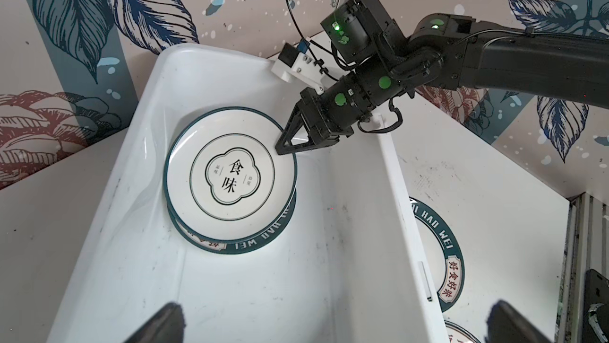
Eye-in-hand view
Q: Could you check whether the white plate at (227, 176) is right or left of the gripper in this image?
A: left
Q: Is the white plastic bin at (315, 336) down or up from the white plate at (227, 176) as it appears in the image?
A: down
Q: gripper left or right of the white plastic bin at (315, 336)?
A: right
